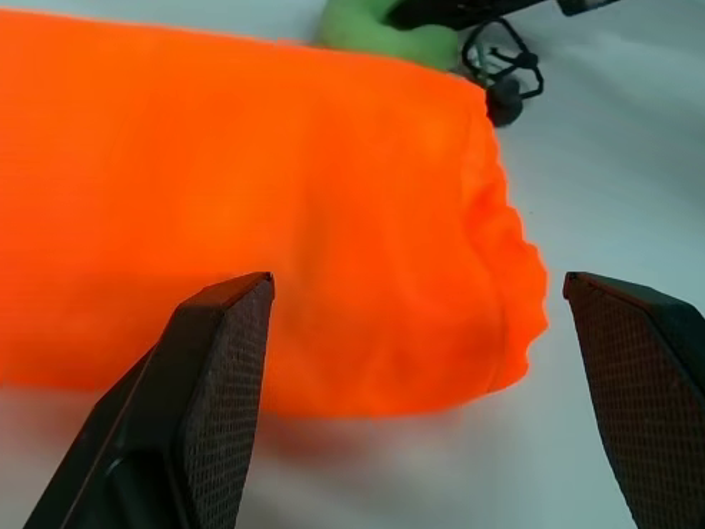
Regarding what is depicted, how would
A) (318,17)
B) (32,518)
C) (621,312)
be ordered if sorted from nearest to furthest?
(32,518)
(621,312)
(318,17)

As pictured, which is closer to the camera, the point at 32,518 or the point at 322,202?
the point at 32,518

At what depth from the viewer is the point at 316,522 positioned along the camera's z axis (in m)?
0.119

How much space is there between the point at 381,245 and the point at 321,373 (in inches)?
1.21

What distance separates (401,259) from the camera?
0.405 ft

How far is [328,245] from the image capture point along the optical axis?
12.4 centimetres

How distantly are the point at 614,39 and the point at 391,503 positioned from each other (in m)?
0.258

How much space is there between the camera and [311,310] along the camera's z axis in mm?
120

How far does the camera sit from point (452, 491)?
126 mm

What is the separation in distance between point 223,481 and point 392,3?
0.678 feet

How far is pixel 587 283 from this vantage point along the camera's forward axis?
95 mm

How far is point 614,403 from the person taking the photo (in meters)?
0.083

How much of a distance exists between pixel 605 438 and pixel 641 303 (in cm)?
2.3

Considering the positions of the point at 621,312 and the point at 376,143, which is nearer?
the point at 621,312

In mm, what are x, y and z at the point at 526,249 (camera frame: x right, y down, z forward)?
(43, -4, 137)

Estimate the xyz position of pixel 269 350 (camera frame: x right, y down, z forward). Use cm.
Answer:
(-1.7, 1.8, 11.9)

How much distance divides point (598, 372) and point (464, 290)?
38mm

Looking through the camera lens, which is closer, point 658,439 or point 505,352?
point 658,439

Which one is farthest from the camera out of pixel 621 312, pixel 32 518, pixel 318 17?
pixel 318 17

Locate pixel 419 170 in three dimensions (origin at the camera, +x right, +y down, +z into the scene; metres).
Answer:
(0.016, -0.023, 0.138)

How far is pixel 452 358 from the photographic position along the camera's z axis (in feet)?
0.401

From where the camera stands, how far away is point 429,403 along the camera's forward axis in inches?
4.99
